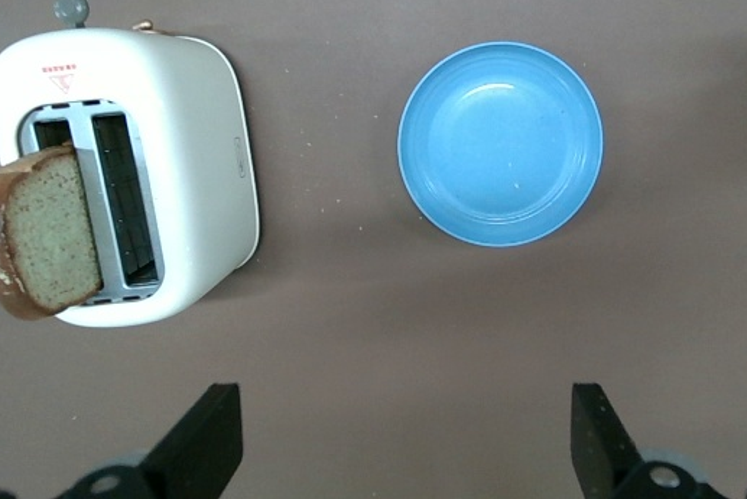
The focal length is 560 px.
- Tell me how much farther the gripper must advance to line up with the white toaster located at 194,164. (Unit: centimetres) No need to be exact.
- 27 cm
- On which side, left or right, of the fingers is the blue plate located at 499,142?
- right
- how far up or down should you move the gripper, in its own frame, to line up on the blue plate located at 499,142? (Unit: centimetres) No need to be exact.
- 7 cm up
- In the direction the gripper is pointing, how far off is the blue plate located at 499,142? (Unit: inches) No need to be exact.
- 16 in
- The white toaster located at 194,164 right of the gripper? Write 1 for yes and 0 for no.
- 0
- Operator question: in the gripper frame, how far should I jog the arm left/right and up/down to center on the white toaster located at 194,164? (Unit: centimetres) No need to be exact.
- 18 cm left, then 5 cm up
